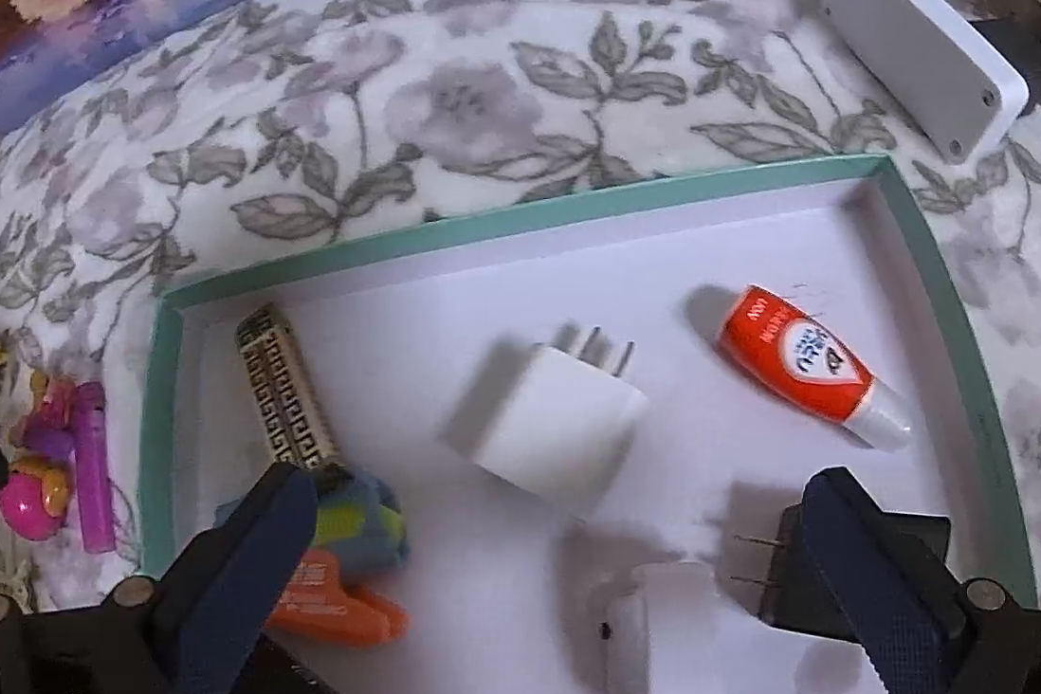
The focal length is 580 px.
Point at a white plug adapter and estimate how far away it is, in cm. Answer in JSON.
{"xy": [556, 439], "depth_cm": 15.9}
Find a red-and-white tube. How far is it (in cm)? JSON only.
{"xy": [788, 349], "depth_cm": 16.9}
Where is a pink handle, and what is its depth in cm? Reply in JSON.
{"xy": [93, 482], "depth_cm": 18.8}
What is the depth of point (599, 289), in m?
0.205
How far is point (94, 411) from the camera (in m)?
0.202
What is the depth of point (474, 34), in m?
0.270
